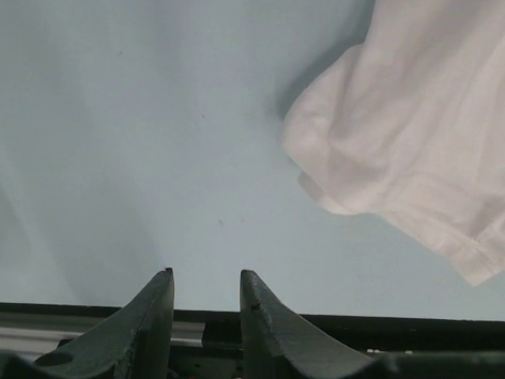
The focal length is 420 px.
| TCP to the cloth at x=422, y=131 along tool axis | 9.9 cm |
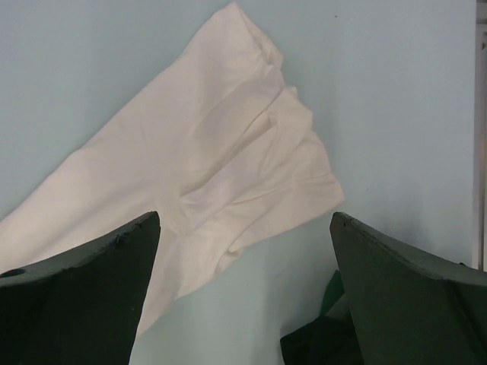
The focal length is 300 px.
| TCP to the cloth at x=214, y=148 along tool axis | 17.1 cm |
